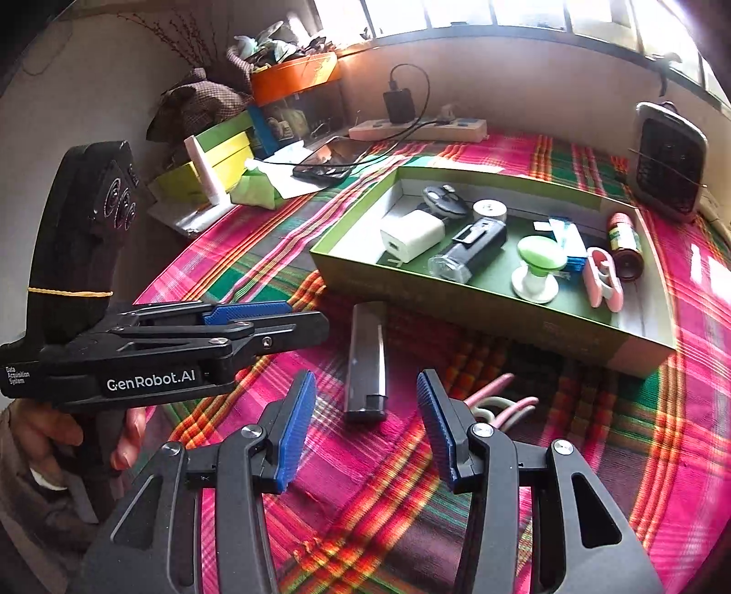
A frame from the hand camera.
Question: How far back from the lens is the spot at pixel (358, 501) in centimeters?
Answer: I'd estimate 11.3 cm.

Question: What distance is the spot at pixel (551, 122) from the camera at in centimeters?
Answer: 34.2 cm.

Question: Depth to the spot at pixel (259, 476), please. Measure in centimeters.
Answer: 6.2 cm.

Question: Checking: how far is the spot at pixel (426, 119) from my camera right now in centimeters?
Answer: I'd estimate 42.0 cm.

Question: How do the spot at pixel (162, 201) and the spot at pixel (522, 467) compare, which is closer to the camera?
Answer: The spot at pixel (522, 467) is in front.

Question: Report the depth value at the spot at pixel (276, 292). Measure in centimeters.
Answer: 23.2 cm or so.

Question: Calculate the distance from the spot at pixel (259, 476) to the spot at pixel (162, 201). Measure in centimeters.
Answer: Looks like 96.7 cm.

